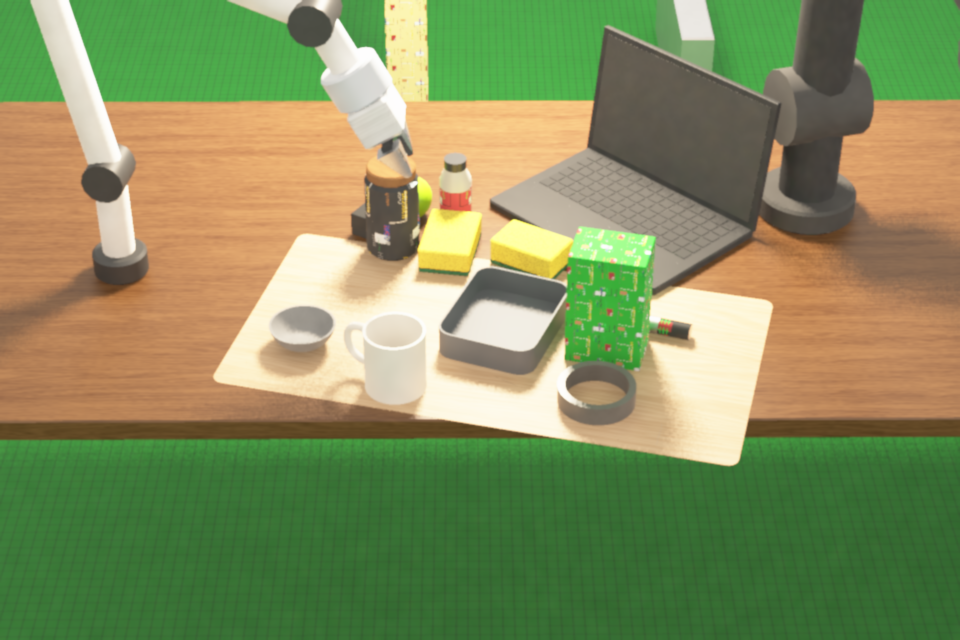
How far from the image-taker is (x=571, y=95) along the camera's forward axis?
4.047m

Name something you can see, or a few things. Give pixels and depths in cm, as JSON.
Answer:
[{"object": "battery", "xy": [670, 328], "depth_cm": 227.5}, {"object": "jar", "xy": [391, 211], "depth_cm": 237.0}]

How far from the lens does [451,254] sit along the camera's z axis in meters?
2.377

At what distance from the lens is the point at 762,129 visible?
2.398 m

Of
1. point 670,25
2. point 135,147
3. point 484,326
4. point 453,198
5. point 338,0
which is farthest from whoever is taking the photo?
point 670,25

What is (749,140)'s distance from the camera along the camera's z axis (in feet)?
7.937

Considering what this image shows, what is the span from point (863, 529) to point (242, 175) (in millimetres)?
1125

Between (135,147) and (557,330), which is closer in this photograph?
(557,330)

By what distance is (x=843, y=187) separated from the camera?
250.7 cm

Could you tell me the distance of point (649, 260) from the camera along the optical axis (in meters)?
2.166

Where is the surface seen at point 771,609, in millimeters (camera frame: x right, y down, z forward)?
(437, 434, 2772)

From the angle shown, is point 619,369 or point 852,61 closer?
point 619,369

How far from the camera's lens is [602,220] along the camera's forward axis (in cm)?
248.1

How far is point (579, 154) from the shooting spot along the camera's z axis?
2.620 meters

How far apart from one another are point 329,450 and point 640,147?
82.9 cm

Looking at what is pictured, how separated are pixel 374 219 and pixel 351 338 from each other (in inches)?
9.13

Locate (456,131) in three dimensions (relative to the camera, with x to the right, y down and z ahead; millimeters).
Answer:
(-34, -275, 2696)

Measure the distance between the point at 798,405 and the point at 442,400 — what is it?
1.377ft
